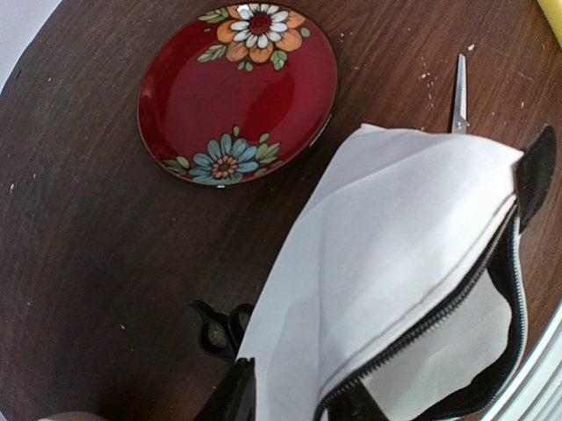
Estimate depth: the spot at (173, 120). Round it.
It's 21 centimeters away.
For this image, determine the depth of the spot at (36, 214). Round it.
Depth: 24 centimeters.
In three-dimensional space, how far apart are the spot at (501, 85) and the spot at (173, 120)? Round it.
27 centimeters or so.
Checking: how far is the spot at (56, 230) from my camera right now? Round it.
Looks like 23 centimeters.
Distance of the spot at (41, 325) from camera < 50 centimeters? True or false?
true
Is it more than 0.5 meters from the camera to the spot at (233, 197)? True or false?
false
